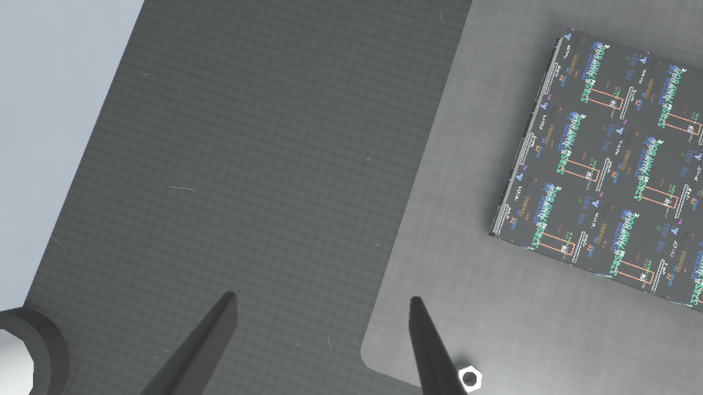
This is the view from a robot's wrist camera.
forward reach from fingertips to the book near x=613, y=169 - 154 mm.
gripper tip distance to the surface at x=500, y=3 - 292 mm.
approach-axis distance from the fingertips to the nut near x=476, y=380 - 118 mm.
the book near x=613, y=169 lateral offset from the fingertips - Right: 196 mm.
in-hand camera vertical offset from the gripper axis to the book near x=613, y=169 - Up: 22 mm.
